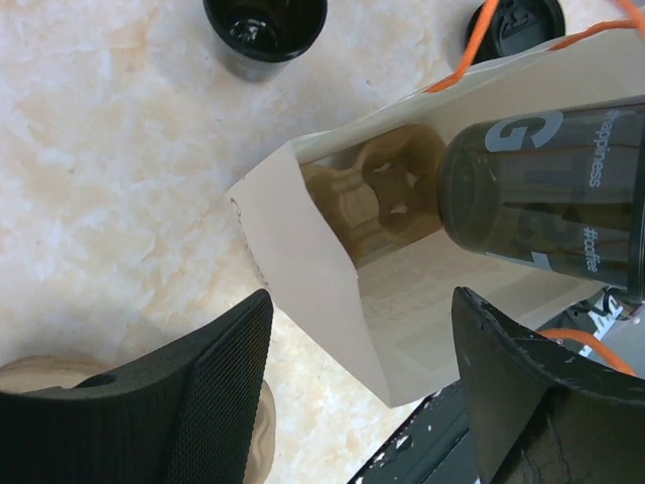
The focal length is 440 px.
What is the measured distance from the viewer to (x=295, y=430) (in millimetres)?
440

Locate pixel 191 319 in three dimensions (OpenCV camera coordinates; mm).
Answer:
(-119, 71, 412)

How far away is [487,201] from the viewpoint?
0.619 feet

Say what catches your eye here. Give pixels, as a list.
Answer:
- cardboard cup carrier (381, 190)

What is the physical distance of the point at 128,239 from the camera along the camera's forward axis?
397 millimetres

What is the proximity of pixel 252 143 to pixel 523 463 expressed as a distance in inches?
15.06

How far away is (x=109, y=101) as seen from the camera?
0.39 metres

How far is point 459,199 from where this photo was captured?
0.670ft

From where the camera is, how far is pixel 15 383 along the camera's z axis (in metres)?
0.31

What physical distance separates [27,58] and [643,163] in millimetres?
438

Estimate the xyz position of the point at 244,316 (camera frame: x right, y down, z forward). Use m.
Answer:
(-0.020, 0.020, 0.118)

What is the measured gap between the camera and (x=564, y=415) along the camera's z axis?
63 mm

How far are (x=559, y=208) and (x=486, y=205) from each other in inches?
1.38

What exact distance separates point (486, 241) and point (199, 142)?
0.30m

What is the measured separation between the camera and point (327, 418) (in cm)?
44.8

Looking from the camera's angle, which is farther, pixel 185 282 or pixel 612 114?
pixel 185 282

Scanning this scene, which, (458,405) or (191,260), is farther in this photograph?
(458,405)

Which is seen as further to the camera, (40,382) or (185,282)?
(185,282)
